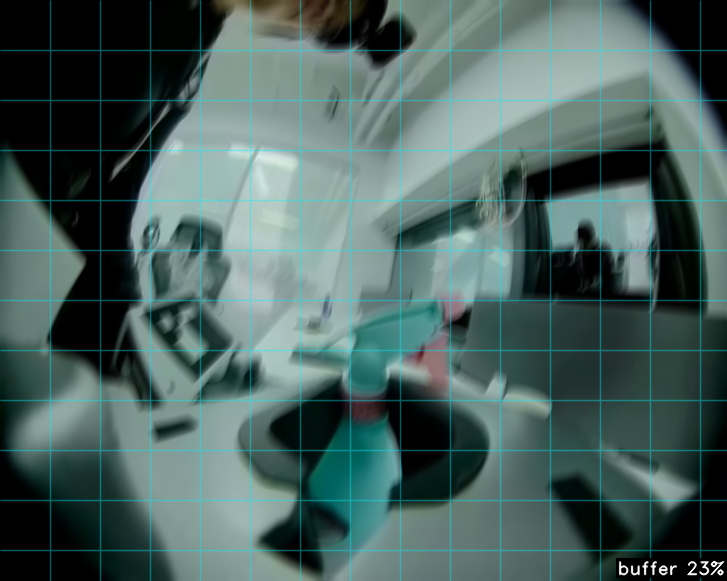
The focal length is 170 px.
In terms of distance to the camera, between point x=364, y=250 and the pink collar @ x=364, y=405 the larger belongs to point x=364, y=250.
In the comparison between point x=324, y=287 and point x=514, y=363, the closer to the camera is point x=514, y=363.
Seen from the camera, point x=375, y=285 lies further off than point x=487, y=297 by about one hundred forty-four centimetres.
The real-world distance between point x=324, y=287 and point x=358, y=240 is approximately sixty centimetres.
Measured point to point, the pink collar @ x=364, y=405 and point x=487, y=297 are forty-five centimetres apart.
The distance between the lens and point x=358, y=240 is one hundred seventy-four centimetres.
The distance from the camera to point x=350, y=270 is one hundred seventy-three centimetres.
